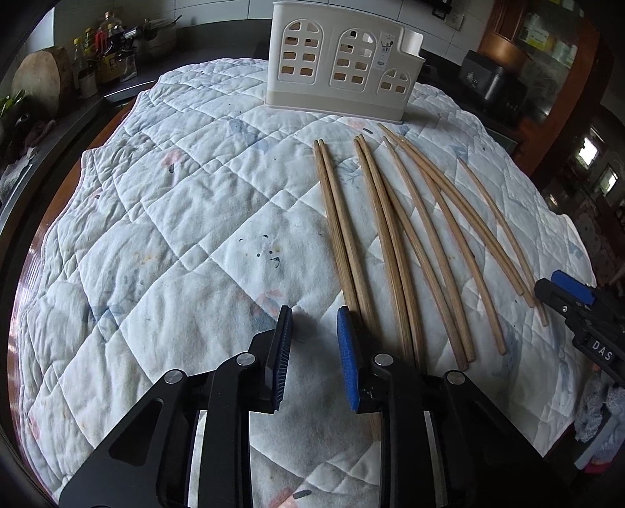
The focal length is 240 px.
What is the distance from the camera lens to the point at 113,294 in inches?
4.49

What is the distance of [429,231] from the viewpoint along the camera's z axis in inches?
6.96

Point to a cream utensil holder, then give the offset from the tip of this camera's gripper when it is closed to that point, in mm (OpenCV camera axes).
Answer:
(344, 67), offset (34, -254, 91)

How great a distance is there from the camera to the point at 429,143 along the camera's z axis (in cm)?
28.0

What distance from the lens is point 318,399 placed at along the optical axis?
0.347 feet

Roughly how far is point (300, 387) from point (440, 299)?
10.5 cm

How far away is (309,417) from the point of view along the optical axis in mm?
100

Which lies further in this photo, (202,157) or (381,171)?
(381,171)

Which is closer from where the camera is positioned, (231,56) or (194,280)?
(194,280)

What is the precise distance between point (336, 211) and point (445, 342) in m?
0.12

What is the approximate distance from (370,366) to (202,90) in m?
0.42

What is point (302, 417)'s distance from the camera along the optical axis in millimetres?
99

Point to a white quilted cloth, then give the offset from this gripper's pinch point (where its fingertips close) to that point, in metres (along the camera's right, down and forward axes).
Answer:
[176, 215], offset (-0.102, -0.062, 0.024)

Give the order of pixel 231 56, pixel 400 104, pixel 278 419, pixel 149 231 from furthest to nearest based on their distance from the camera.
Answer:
1. pixel 231 56
2. pixel 400 104
3. pixel 149 231
4. pixel 278 419

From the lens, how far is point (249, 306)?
12.8cm

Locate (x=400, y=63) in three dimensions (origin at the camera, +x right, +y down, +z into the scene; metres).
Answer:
(0.106, -0.234, 0.217)

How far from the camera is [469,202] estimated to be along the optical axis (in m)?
0.22

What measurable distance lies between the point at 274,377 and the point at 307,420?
55 mm

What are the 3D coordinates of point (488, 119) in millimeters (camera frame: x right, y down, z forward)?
(662, -510, 638)
